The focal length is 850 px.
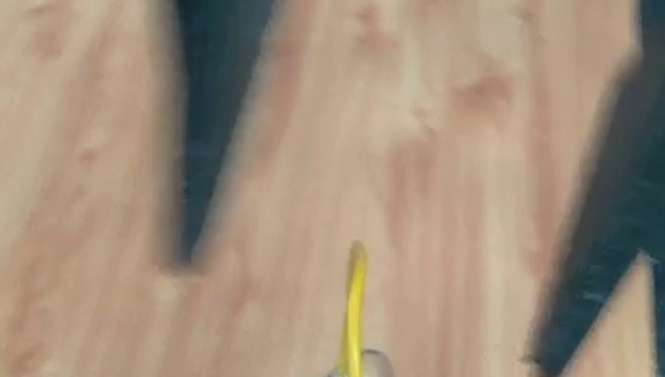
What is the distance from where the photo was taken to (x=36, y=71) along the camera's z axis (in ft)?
1.99

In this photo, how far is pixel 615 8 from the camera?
0.67 meters

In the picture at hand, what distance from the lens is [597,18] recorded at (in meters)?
0.66

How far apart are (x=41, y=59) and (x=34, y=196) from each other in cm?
11.7

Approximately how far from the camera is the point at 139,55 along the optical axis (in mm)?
618

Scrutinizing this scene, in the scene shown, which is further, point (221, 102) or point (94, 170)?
point (94, 170)

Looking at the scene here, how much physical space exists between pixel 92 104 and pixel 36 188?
7.5 cm

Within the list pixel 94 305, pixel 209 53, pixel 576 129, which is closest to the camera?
pixel 209 53

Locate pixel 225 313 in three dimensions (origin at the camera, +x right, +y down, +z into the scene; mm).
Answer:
(-64, 75, 499)

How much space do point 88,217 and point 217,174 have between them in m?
0.40

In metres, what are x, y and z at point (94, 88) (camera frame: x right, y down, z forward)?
(-0.163, -0.066, 0.599)

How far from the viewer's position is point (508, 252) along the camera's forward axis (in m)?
0.53

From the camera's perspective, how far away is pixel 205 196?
159 mm

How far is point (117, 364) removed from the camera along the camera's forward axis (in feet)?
1.56

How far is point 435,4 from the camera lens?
662mm

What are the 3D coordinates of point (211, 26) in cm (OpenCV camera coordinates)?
(-2.0, -2.6, 14.3)

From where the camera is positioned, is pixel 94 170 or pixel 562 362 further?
pixel 94 170

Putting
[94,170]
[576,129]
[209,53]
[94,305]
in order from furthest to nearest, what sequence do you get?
[576,129] > [94,170] > [94,305] > [209,53]

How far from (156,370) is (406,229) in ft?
0.58

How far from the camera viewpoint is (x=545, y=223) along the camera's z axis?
54.6 centimetres

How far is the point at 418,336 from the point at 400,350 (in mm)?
14

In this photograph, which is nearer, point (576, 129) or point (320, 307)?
point (320, 307)

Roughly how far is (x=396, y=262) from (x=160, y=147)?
0.577ft
